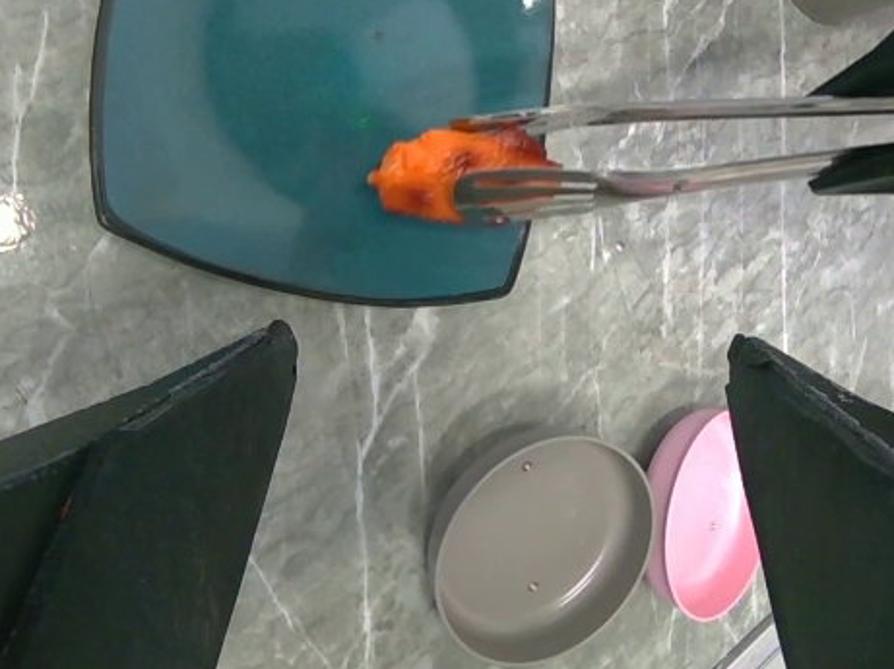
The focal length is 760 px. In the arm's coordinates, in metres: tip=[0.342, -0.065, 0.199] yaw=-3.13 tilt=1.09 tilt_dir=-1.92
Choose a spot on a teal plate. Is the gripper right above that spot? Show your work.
Teal plate: pixel (311, 6)
Spot straight below the gripper: (262, 339)
Error right in the picture ≈ 0.008 m
Error up in the picture ≈ 0.134 m
Picture right, in the arm's axes = (cos(yaw), sin(yaw)) = (cos(-3.13), sin(-3.13)) = (-1.000, -0.012)
Picture up, in the arm's axes = (-sin(yaw), cos(yaw)) = (0.012, -1.000)
Move = error right × picture right + error up × picture up = 0.008 × (-1.000, -0.012) + 0.134 × (0.012, -1.000) = (-0.006, -0.134) m
Target = tip + move = (0.342, -0.065) + (-0.006, -0.134) = (0.336, -0.199) m
Length of the move = √((-0.006)² + (-0.134)²) = 0.134 m
Lined up (within 0.02 m)? 0.134 ≥ 0.02, so no
